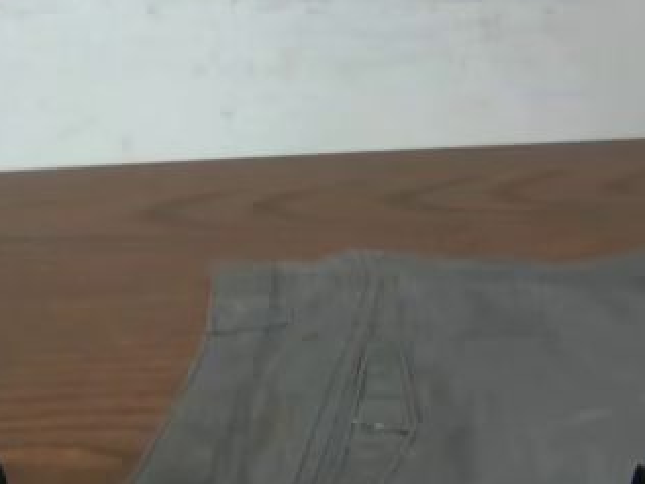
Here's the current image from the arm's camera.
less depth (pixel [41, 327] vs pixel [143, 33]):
pixel [41, 327]
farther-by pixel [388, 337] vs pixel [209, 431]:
64 millimeters
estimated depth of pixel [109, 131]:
586 millimeters
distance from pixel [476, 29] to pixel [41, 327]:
437 millimeters
